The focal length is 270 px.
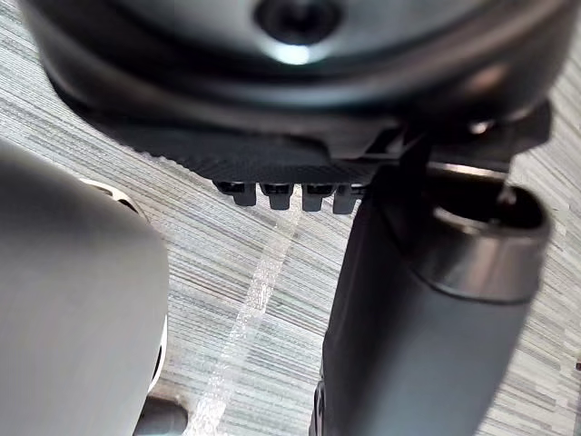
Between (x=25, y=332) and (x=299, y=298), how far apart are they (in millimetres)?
498

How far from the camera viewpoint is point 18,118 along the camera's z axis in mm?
432

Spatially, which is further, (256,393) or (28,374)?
(256,393)

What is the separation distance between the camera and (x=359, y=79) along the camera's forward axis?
4.2 cm

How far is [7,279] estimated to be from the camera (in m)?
0.088

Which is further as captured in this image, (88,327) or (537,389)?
(537,389)

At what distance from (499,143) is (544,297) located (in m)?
1.076

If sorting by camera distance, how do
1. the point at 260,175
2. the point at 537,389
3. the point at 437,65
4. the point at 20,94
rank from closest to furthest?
the point at 437,65 → the point at 260,175 → the point at 20,94 → the point at 537,389

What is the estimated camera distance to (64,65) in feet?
0.147

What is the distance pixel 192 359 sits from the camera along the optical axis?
50.2 centimetres

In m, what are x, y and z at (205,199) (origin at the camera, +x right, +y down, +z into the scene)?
(-0.185, -0.064, 0.518)

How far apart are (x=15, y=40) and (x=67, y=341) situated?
0.629 meters

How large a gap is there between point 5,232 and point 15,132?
52.9 centimetres

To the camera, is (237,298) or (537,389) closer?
(237,298)

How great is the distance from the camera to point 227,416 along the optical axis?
1.698 ft

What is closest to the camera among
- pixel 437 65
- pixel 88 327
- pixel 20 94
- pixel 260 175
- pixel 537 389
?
pixel 437 65

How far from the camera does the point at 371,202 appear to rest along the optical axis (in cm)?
5.7

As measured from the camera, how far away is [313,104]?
45 millimetres

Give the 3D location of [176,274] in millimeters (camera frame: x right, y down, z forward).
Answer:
(-231, 78, 496)

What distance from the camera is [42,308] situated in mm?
98

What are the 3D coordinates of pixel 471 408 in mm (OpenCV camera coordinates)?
(33, 34, 51)

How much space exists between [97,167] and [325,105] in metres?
0.556

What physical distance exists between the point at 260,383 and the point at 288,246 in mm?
279
